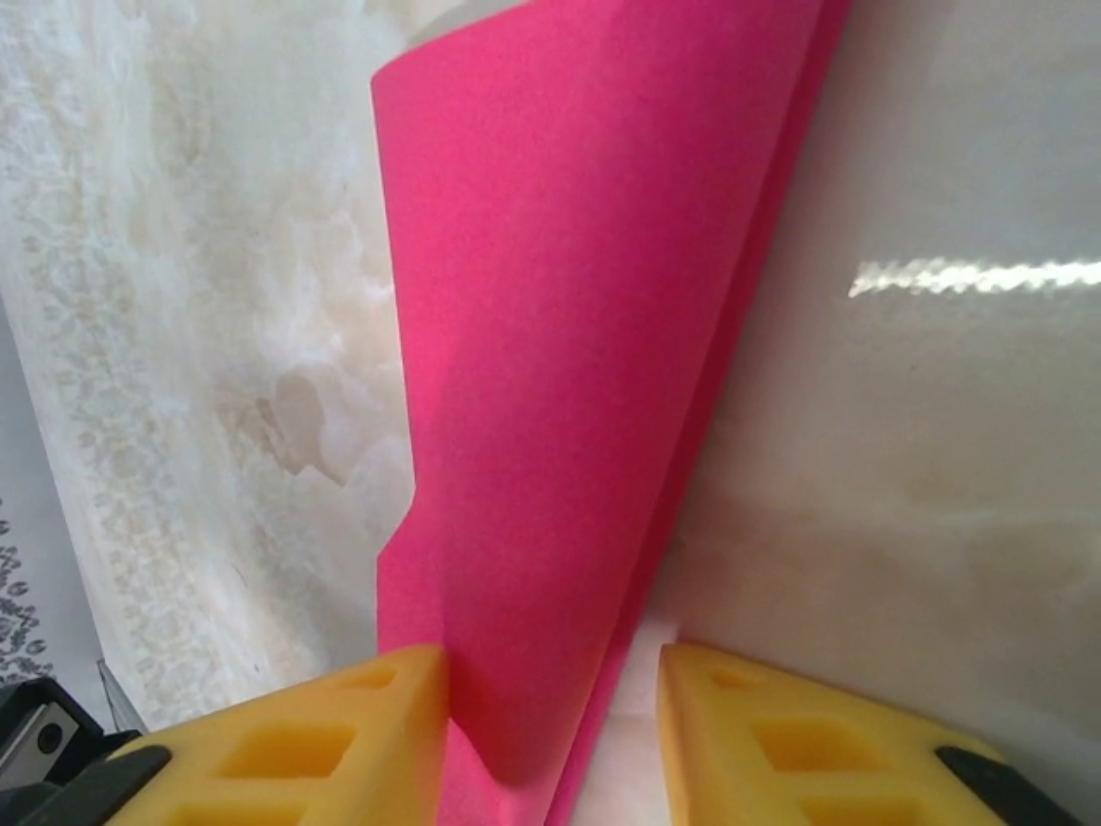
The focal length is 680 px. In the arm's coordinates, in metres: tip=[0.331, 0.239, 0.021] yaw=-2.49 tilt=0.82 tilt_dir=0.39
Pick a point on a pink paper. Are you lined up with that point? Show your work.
Pink paper: at (590, 154)
Where the gripper would land, going straight down: (582, 659)
Error right in the image ~ 0.004 m
Error up in the image ~ 0.068 m
Image right, in the arm's axes = (cos(yaw), sin(yaw)) = (cos(-2.49), sin(-2.49)) = (-0.795, -0.606)
Image up, in the arm's axes = (-sin(yaw), cos(yaw)) = (0.606, -0.795)
Move = error right * image right + error up * image up = 0.004 * (-0.795, -0.606) + 0.068 * (0.606, -0.795) = (0.038, -0.056) m
Target = tip + move = (0.331, 0.239) + (0.038, -0.056) = (0.369, 0.183) m
Distance to move = sqrt(0.038**2 + (-0.056)**2) = 0.068 m
Lined up (within 0.02 m)? 0.068 >= 0.02, so no
